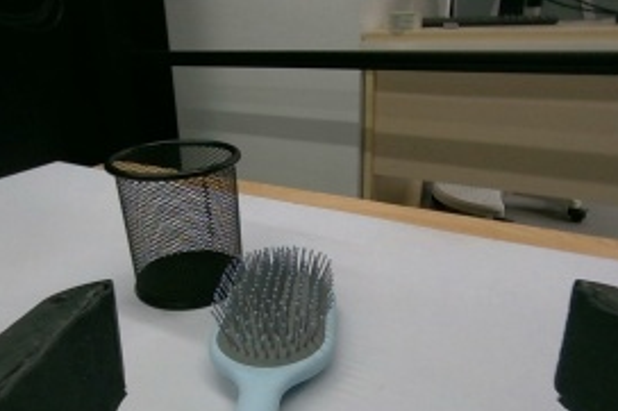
Q1. I'm curious how long the cup near 176,185 is.
(A) 6 centimetres
(B) 18 centimetres
(C) 12 centimetres
(D) 9 centimetres
A1. C

Q2. Can the hand, opened 20 centimetres, get around the cup near 176,185?
(A) Yes
(B) No
A2. A

